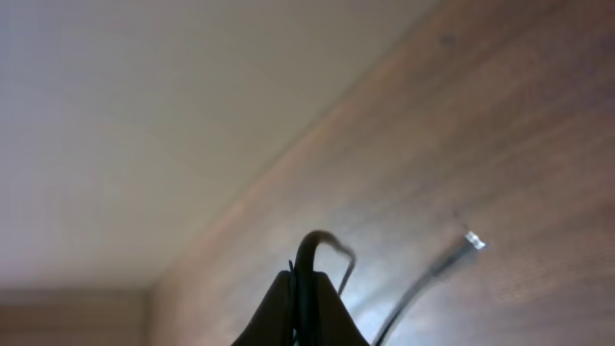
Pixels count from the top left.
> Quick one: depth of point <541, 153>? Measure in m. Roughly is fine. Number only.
0.32
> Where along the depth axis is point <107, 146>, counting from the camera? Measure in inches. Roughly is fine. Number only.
21
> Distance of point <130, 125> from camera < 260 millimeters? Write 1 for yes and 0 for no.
0
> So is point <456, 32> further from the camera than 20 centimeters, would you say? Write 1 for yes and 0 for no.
1
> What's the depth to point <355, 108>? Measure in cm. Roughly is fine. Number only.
53
